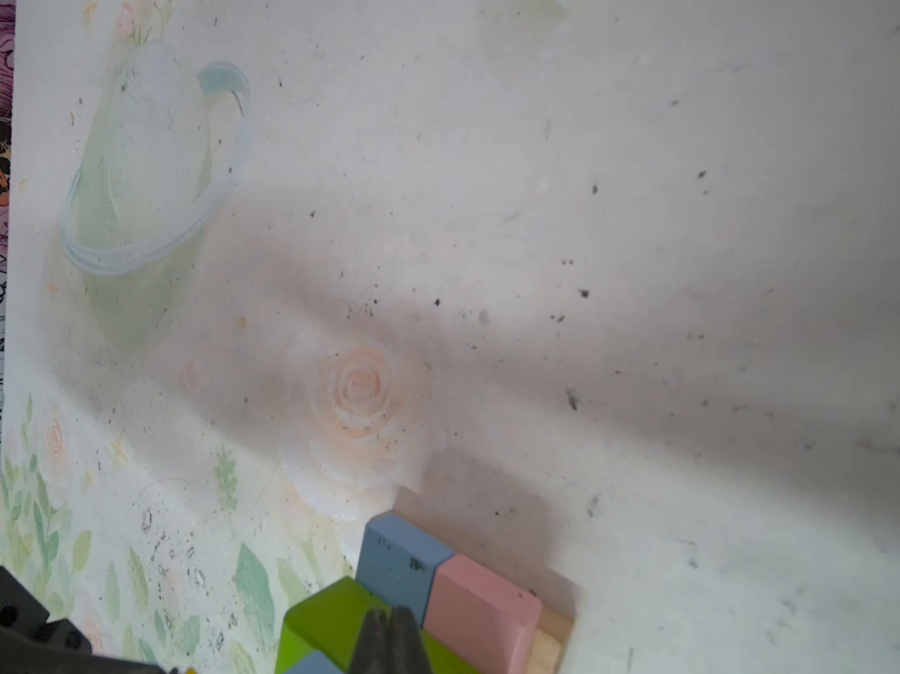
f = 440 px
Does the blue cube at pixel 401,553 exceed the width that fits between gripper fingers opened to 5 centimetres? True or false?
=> false
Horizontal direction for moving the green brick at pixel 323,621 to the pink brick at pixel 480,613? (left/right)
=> right
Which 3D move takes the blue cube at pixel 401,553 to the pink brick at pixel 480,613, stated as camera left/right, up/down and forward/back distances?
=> right by 2.2 centimetres, down by 1.0 centimetres and back by 1.6 centimetres
